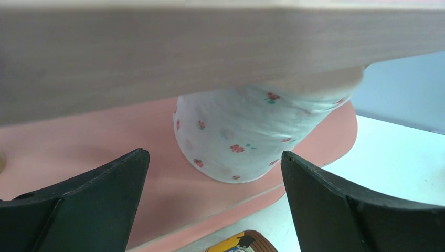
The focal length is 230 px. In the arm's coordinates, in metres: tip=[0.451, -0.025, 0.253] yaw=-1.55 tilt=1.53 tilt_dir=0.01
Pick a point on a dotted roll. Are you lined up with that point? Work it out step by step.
Dotted roll: at (247, 137)
Spot straight below the gripper: (213, 154)
Error right in the image ~ 0.015 m
Error up in the image ~ 0.002 m
Image right, in the arm's axes = (cos(yaw), sin(yaw)) = (cos(-1.55), sin(-1.55)) = (0.021, -1.000)
Image up, in the arm's axes = (-sin(yaw), cos(yaw)) = (1.000, 0.021)
Move = error right * image right + error up * image up = 0.015 * (0.021, -1.000) + 0.002 * (1.000, 0.021) = (0.002, -0.015) m
New position = tip + move = (0.451, -0.025) + (0.002, -0.015) = (0.453, -0.040) m
Distance to move = sqrt(0.002**2 + (-0.015)**2) = 0.015 m
Lined up (within 0.02 m)? 0.015 < 0.02, so yes
